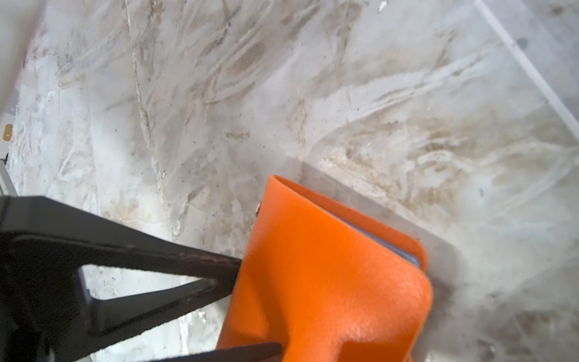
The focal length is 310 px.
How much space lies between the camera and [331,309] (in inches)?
3.80

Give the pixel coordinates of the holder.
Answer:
[386, 244]

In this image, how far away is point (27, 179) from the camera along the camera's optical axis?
1.350 ft

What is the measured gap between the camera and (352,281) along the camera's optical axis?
0.305ft

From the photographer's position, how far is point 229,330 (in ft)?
0.422

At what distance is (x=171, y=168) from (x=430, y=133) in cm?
15.7

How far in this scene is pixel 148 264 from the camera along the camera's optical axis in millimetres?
117

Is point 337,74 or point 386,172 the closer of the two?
point 386,172

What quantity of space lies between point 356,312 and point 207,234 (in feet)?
0.335

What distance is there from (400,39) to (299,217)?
70 millimetres

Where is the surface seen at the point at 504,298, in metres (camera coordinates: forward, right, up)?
(0.077, 0.061, -0.031)

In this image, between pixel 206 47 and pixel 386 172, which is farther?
pixel 206 47

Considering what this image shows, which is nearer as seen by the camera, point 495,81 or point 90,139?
point 495,81

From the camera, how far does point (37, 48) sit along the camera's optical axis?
0.436 metres

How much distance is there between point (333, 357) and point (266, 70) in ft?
0.399

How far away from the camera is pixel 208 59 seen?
0.187 metres

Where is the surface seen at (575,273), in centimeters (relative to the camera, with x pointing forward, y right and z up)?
(6.7, 7.3, -2.2)

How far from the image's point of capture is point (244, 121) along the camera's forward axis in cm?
16.1
